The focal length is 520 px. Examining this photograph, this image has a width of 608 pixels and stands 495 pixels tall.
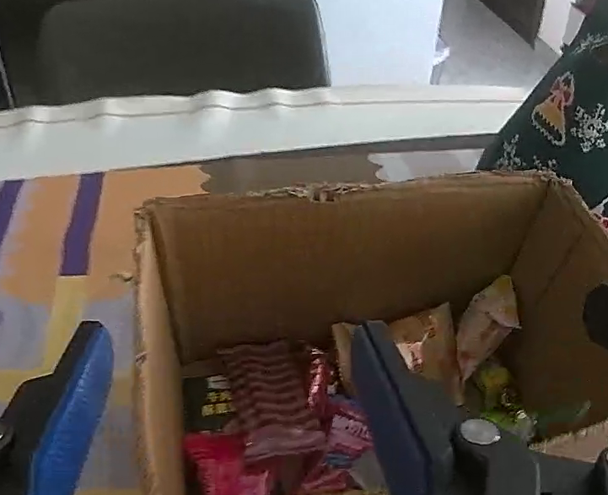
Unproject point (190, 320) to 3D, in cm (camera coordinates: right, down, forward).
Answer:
(-6.7, 4.4, 30.4)

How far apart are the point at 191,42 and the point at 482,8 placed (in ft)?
9.892

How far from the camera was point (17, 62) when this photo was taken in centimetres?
207.7

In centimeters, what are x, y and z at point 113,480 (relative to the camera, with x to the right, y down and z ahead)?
(-11.2, 14.7, 28.4)

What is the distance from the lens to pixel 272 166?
510mm

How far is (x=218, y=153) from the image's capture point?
52.1 cm

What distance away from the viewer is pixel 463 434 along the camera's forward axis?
8.5cm

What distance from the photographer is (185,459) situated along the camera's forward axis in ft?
0.903

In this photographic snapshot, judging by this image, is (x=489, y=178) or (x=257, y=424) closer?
(x=489, y=178)

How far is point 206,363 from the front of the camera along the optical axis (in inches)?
13.22

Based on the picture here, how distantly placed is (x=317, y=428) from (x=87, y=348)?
0.213 meters

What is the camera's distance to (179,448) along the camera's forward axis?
258 mm

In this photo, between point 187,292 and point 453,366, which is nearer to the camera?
point 187,292

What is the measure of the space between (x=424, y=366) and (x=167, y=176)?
30.9cm

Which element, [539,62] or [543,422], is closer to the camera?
[543,422]

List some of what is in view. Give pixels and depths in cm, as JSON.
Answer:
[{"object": "striped bar", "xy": [269, 390], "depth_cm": 30.7}]

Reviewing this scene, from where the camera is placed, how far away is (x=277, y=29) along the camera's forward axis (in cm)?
60.8

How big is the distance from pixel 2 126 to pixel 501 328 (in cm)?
57.2
